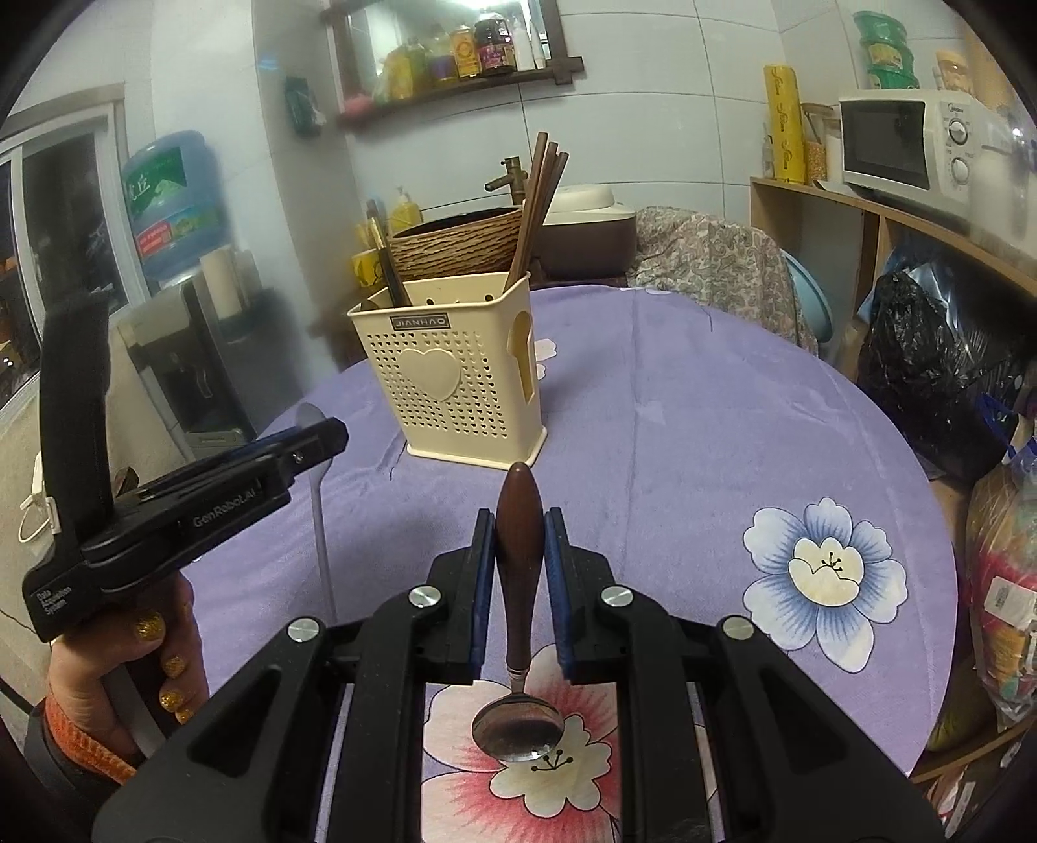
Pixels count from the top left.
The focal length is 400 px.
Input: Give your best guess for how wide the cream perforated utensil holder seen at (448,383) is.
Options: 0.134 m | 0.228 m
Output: 0.134 m
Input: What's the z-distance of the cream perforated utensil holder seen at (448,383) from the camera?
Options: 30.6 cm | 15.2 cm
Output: 30.6 cm
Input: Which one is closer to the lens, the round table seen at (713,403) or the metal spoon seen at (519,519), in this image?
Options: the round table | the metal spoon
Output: the metal spoon
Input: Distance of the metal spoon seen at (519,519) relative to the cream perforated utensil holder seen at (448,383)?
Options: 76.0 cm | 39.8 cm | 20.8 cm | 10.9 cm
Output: 20.8 cm
